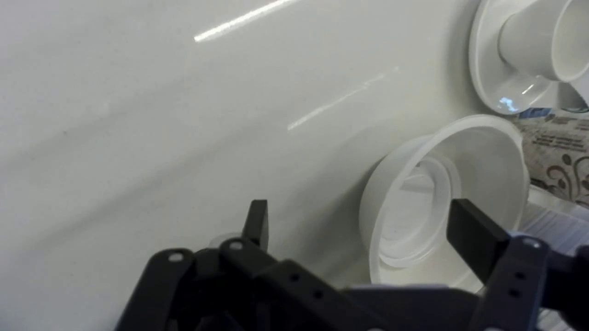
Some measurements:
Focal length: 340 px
What's the straight distance from pixel x=189, y=84 over to pixel x=348, y=44? Answer in centimeters. Number only.
=> 10.2
What's the spatial distance between pixel x=437, y=150 and pixel x=203, y=61? Answer in centimeters. Number only.
=> 17.9
please estimate depth for pixel x=511, y=134
Answer in centimeters. Number only.
=> 23.0
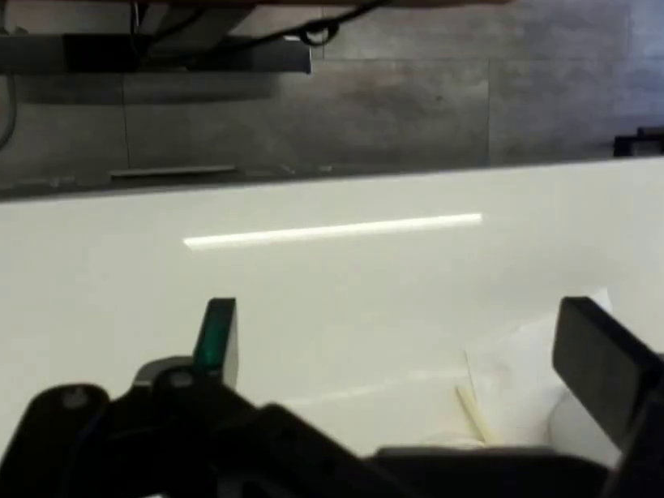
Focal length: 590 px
What's the straight distance from pixel x=289, y=95 over to pixel x=363, y=345? Answer in centimeters. Number only.
=> 114.0
What's the spatial distance between pixel x=593, y=452 and pixel x=411, y=466? Answer in centimeters. Number only.
=> 55.7
please estimate depth for pixel x=411, y=466
Answer in centimeters. Number only.
=> 9.4
